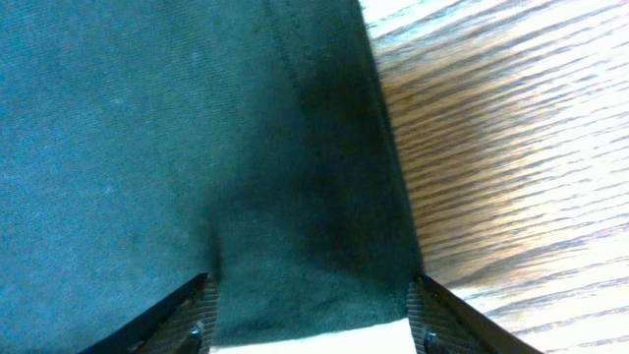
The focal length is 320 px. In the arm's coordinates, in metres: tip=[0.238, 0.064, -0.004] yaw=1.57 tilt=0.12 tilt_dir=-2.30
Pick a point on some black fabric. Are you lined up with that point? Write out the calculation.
Black fabric: pixel (195, 134)
Where the gripper would land: (312, 283)
Gap right in the image ≈ -0.033 m
Gap up in the image ≈ 0.046 m
Image right, in the arm's axes = (cos(yaw), sin(yaw)) = (cos(1.57), sin(1.57)) = (0.001, 1.000)
Image up, in the arm's axes = (-sin(yaw), cos(yaw)) = (-1.000, 0.001)
Move = gap right * image right + gap up * image up = -0.033 * (0.001, 1.000) + 0.046 * (-1.000, 0.001) = (-0.046, -0.033) m
Goal = tip + move = (0.238, 0.064) + (-0.046, -0.033) = (0.192, 0.031) m
Distance to move = sqrt((-0.046)^2 + (-0.033)^2) = 0.057 m
Lined up (within 0.02 m)? 0.057 >= 0.02, so no
